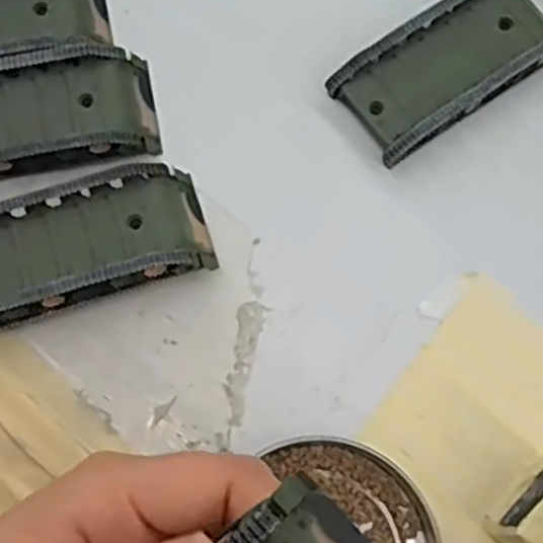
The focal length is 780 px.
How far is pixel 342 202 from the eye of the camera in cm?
31.1

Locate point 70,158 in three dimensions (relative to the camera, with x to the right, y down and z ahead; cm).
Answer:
(-7.8, -4.4, 29.7)

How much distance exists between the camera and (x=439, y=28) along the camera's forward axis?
31.8 centimetres

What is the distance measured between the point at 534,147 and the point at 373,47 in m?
0.077

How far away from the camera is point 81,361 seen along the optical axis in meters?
0.284

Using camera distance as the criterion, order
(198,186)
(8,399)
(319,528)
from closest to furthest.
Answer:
(319,528)
(8,399)
(198,186)

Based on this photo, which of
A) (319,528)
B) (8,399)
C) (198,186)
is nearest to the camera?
(319,528)

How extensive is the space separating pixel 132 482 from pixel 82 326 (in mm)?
103

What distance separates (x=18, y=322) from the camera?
0.930 feet

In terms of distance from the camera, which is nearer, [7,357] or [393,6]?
[7,357]

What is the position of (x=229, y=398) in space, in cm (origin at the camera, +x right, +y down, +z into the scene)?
(-1.5, 4.7, 28.4)

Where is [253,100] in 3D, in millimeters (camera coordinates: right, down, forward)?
(-7, -71, 323)

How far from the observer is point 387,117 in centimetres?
30.7

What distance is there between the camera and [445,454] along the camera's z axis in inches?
11.06

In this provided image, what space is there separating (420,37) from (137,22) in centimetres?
11.9

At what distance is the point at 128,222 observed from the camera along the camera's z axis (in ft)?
0.931

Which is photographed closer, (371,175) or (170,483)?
(170,483)

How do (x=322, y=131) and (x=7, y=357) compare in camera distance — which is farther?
(x=322, y=131)

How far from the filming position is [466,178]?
1.023ft

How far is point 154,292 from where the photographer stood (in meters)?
0.293

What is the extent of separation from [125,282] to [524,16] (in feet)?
0.641

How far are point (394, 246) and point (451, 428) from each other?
0.072m

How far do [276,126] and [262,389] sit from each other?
109 millimetres
